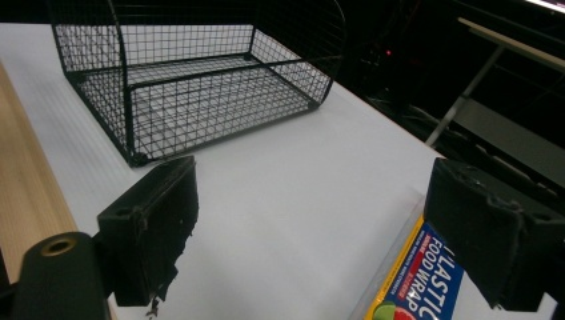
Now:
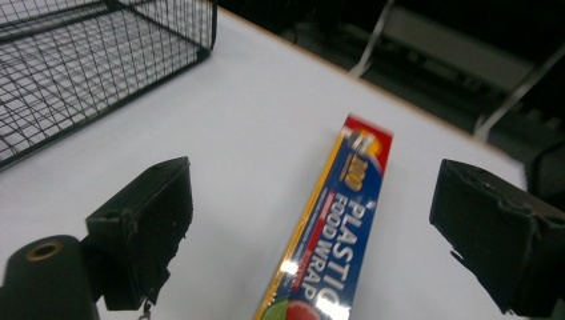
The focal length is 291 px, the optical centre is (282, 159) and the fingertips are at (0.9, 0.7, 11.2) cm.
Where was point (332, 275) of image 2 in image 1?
[431, 299]
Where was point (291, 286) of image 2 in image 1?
[397, 295]
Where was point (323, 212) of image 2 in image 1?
[421, 247]
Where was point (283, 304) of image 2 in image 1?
[391, 307]
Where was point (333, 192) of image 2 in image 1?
[430, 235]
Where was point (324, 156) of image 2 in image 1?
[409, 210]
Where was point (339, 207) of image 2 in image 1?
[435, 247]
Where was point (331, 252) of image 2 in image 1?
[429, 281]
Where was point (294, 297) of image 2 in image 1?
[400, 304]
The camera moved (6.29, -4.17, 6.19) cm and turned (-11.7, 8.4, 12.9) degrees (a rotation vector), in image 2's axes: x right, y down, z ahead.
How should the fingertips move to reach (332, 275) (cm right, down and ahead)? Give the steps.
Same point in image 1: (431, 299)
Lens distortion: small
Without the rotation = (431, 299) rotated by (11.7, -8.4, -12.9) degrees = (391, 199)
Shift in y = 199 - 275 = -76 px
Pixels from centre = 199 - 159 = 40 px
Depth = (focal length * move down - pixels from centre * move ahead) / shift = (291 * (-4.17) - 40 * 6.19) / (-76) = (-1213.47 - 247.6) / (-76) = -1461.07 / (-76) = 19.2 cm
Right of the camera = (x - centre x) * depth / focal length = (332 - 282) * 19.2 / 291 = 3.3 cm
Down from the camera = (y - centre y) * depth / focal length = (275 - 159) * 19.2 / 291 = 7.7 cm
Offset = (right, down, depth) - fingertips = (3.3, 7.7, 19.2) - (0.9, 0.7, 11.2) = (2.4, 7.0, 8.0) cm
Would closing now pinch that exact spot? no
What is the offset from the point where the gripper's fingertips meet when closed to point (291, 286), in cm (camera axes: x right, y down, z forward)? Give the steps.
Same point in image 1: (397, 295)
Lens distortion: small
Without the rotation = (397, 295) rotated by (11.7, -8.4, -12.9) degrees = (363, 203)
Shift in y = 203 - 286 = -83 px
Pixels from centre = 203 - 159 = 44 px
Depth = (focal length * move down - pixels from centre * move ahead) / shift = (291 * (-4.17) - 44 * 6.19) / (-83) = (-1213.47 - 272.36) / (-83) = -1485.83 / (-83) = 17.9 cm
Right of the camera = (x - centre x) * depth / focal length = (291 - 282) * 17.9 / 291 = 0.6 cm
Down from the camera = (y - centre y) * depth / focal length = (286 - 159) * 17.9 / 291 = 7.8 cm
Offset = (right, down, depth) - fingertips = (0.6, 7.8, 17.9) - (0.9, 0.7, 11.2) = (-0.3, 7.1, 6.7) cm
Would closing now pinch that exact spot? no
